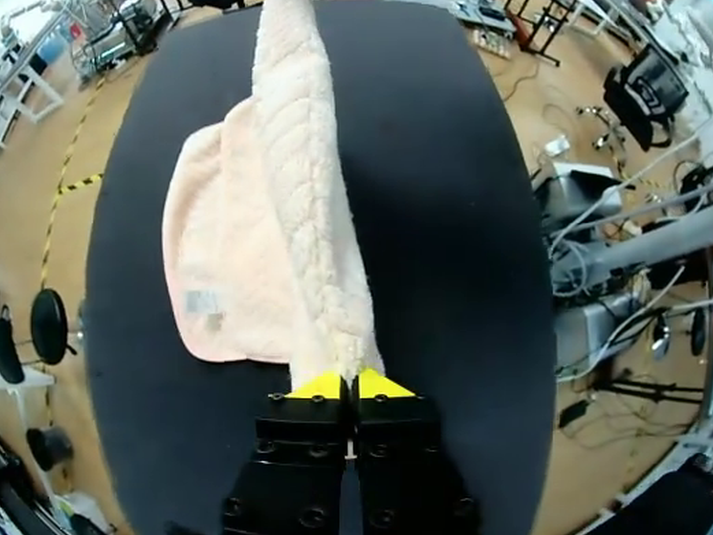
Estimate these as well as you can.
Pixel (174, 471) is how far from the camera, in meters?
0.252 meters
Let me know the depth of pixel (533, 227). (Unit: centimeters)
35.2 centimeters
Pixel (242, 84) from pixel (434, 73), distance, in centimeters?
31.3 centimeters
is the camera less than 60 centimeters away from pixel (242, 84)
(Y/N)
Y
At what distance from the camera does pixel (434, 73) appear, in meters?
0.391 meters
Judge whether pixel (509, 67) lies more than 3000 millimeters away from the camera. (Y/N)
N
